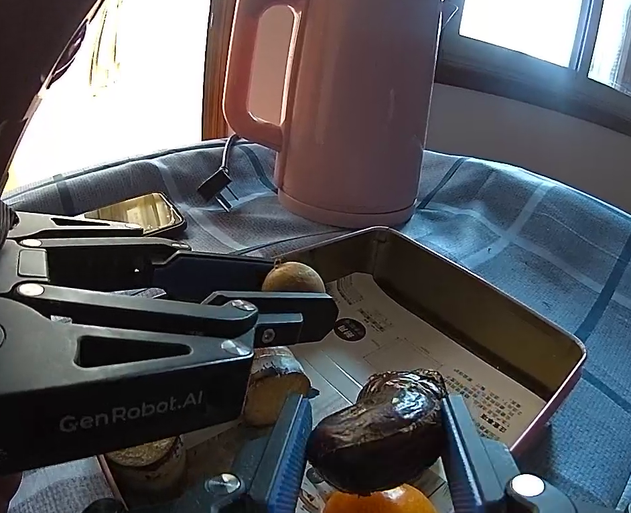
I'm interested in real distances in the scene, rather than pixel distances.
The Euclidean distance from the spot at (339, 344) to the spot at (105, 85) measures 1.132 meters.
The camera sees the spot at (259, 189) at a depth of 0.416 meters.
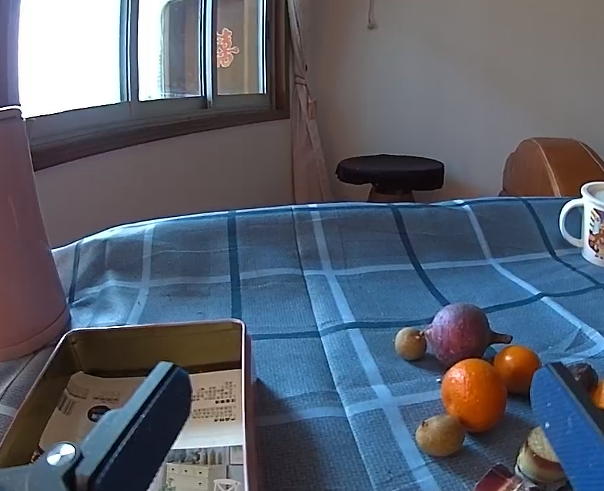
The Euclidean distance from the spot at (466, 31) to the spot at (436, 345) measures 2.465 meters.
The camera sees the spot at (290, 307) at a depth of 0.402 meters.
